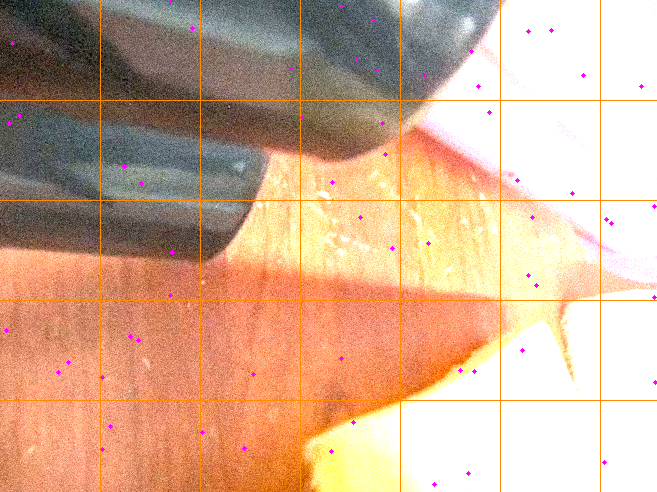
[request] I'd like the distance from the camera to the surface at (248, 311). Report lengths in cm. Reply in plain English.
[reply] Seen from the camera, the surface at (248, 311) lies at a depth of 15.1 centimeters.
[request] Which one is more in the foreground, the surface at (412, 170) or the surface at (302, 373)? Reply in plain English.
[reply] Checking the surface at (412, 170) against the surface at (302, 373), the one with less depth is the surface at (302, 373).
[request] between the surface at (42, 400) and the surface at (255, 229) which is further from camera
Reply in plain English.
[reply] Of the surface at (42, 400) and the surface at (255, 229), the more distant from the viewpoint is the surface at (255, 229).
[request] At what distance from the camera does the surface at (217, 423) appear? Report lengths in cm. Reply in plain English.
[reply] Seen from the camera, the surface at (217, 423) lies at a depth of 14.1 centimeters.
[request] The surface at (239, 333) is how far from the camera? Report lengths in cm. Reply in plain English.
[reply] The range from the camera to the surface at (239, 333) is 14.8 centimeters.
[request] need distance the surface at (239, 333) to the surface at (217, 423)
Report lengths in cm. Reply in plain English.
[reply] The segment joining the surface at (239, 333) and the surface at (217, 423) has a length of 2.0 centimeters.
